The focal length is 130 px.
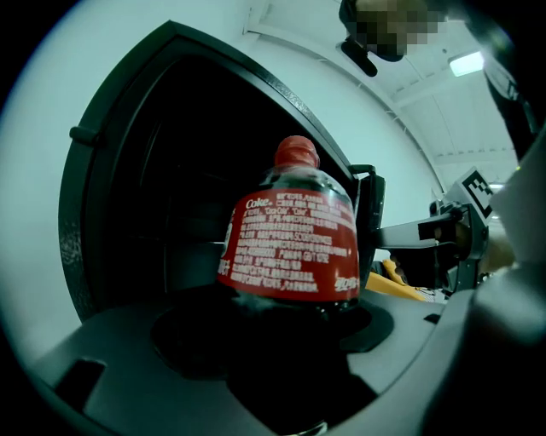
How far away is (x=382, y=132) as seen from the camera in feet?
3.393

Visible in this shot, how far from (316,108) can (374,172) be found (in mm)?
911

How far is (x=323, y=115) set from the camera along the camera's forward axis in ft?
2.563

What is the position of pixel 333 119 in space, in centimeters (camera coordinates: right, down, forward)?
(46.2, -77.6, 80.9)

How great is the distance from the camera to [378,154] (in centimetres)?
101.3

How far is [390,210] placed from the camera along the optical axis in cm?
114.8

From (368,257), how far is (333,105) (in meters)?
1.214

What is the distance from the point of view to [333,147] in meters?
0.174

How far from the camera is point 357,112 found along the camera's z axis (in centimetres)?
89.2

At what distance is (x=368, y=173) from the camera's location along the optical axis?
229 mm

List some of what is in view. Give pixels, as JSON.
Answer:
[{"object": "bottle", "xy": [290, 243]}]

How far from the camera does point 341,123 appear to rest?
838 millimetres

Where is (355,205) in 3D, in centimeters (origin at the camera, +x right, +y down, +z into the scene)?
(17.3, -2.7, 24.7)
